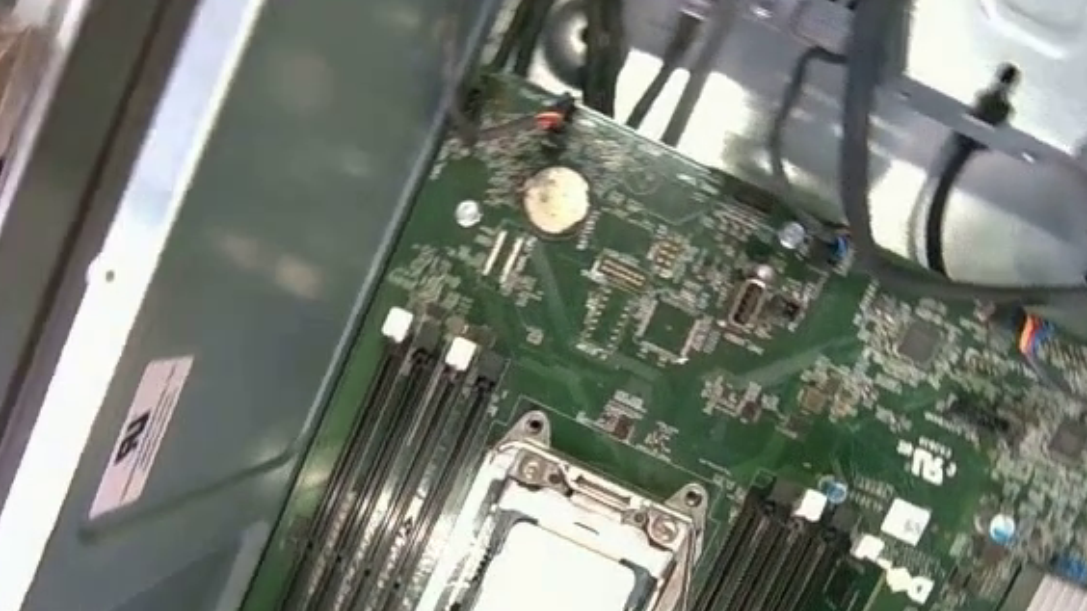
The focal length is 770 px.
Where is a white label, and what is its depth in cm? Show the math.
Pixel: (153, 405)
Edges: (112, 509), (171, 359)
Span in pixels = sqrt((171 - 112)^2 + (509 - 359)^2) = 161 px
Physical span ≈ 3.1 cm
Depth = focal length * physical span / span in pixels = 770 * 3.1 / 161 = 14.8 cm
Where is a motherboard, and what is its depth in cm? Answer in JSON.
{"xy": [638, 444], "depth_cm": 25.0}
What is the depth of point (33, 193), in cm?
9.4
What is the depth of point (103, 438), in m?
0.103
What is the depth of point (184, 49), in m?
0.093
